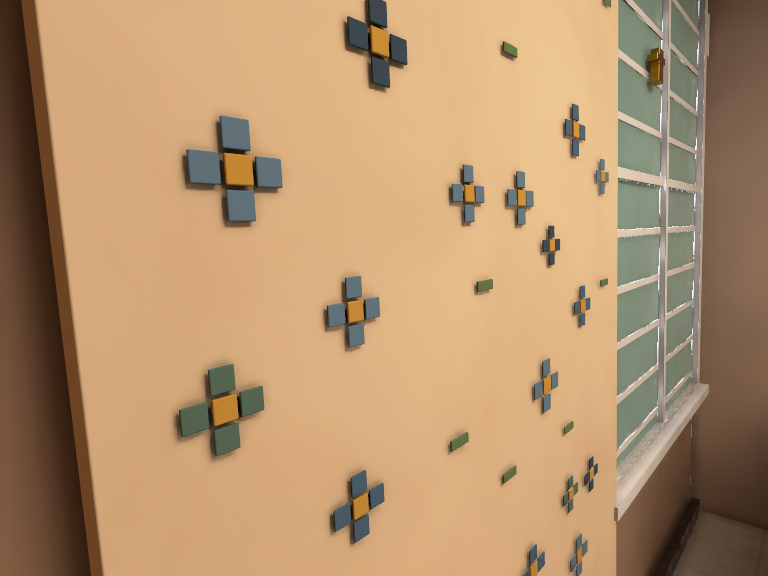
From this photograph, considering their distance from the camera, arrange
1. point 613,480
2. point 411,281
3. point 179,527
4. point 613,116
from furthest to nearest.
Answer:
point 613,480 > point 613,116 > point 411,281 > point 179,527

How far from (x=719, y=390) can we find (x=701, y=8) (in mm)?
1714

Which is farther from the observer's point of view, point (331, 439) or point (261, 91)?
point (331, 439)

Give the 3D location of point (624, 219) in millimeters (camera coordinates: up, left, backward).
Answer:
(200, -702, -1356)

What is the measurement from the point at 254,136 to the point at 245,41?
84 millimetres

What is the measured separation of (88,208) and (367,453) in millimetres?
388

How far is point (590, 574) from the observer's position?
3.681 feet

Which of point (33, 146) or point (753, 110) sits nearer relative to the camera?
point (33, 146)

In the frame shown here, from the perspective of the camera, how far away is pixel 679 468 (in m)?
2.167

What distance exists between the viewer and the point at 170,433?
1.265 feet

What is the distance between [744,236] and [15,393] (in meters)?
2.615

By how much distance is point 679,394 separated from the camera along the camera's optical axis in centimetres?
195.8

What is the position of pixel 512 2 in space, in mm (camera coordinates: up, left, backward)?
(466, -210, -758)

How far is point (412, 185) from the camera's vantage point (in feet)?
1.953

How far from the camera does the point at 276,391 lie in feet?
1.506

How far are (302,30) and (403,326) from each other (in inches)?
13.75

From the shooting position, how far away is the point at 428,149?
24.26 inches

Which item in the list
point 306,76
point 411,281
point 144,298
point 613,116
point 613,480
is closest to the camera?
point 144,298

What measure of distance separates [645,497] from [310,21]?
198.1 centimetres

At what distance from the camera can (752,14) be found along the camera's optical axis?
6.583 feet

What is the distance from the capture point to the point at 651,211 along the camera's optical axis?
1555 mm

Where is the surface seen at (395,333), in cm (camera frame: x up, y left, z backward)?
(-5.7, -1.4, -58.2)

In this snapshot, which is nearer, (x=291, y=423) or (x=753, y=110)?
(x=291, y=423)
